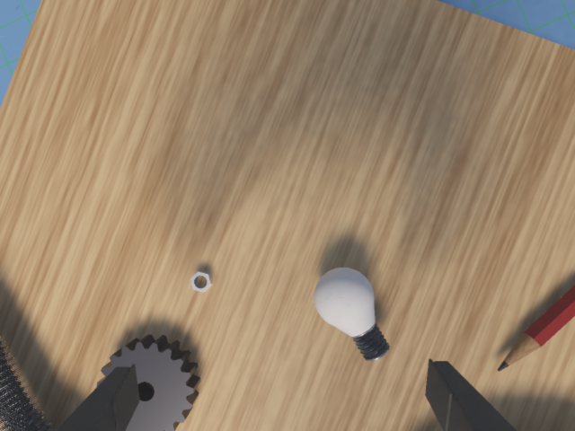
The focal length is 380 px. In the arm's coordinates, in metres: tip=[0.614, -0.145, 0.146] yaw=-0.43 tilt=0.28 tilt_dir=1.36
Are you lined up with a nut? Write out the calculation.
Nut: pixel (196, 284)
Going straight down, the gripper lands at: (289, 333)
Offset right in the picture ≈ -0.048 m
Offset up in the picture ≈ 0.026 m
Picture right, in the arm's axes = (cos(yaw), sin(yaw)) = (cos(-0.43), sin(-0.43)) = (0.909, -0.417)
Picture up, in the arm's axes = (-sin(yaw), cos(yaw)) = (0.417, 0.909)
Move = offset right · picture right + offset up · picture up = -0.048 · (0.909, -0.417) + 0.026 · (0.417, 0.909) = (-0.033, 0.044) m
New position = tip + move = (0.614, -0.145) + (-0.033, 0.044) = (0.581, -0.101) m
Length of the move = √((-0.033)² + 0.044²) = 0.055 m
Lined up (within 0.02 m)? 0.055 ≥ 0.02, so no
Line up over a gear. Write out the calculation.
Gear: pixel (164, 378)
Going straight down, the gripper lands at: (289, 333)
Offset right in the picture ≈ -0.061 m
Offset up in the picture ≈ -0.018 m
Picture right, in the arm's axes = (cos(yaw), sin(yaw)) = (cos(-0.43), sin(-0.43)) = (0.909, -0.417)
Picture up, in the arm's axes = (-sin(yaw), cos(yaw)) = (0.417, 0.909)
Move = offset right · picture right + offset up · picture up = -0.061 · (0.909, -0.417) + (-0.018) · (0.417, 0.909) = (-0.063, 0.009) m
New position = tip + move = (0.614, -0.145) + (-0.063, 0.009) = (0.551, -0.136) m
Length of the move = √((-0.063)² + 0.009²) = 0.064 m
Lined up to begin with (within 0.02 m)? 0.064 ≥ 0.02, so no
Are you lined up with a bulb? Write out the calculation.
Bulb: pixel (351, 310)
Going straight down, the gripper lands at: (289, 333)
Offset right in the picture ≈ 0.029 m
Offset up in the picture ≈ 0.019 m
Picture right, in the arm's axes = (cos(yaw), sin(yaw)) = (cos(-0.43), sin(-0.43)) = (0.909, -0.417)
Picture up, in the arm's axes = (-sin(yaw), cos(yaw)) = (0.417, 0.909)
Move = offset right · picture right + offset up · picture up = 0.029 · (0.909, -0.417) + 0.019 · (0.417, 0.909) = (0.034, 0.005) m
New position = tip + move = (0.614, -0.145) + (0.034, 0.005) = (0.648, -0.140) m
Length of the move = √(0.034² + 0.005²) = 0.034 m
Lined up (within 0.02 m)? 0.034 ≥ 0.02, so no
